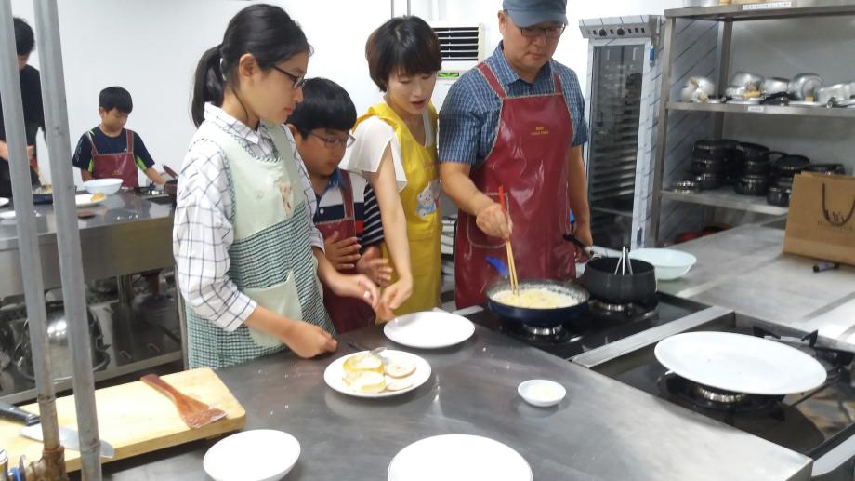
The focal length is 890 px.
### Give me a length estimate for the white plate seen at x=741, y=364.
36 centimeters

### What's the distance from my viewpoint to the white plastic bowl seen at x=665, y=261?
262 centimeters

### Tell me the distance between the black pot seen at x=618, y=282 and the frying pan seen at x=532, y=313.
28 centimeters

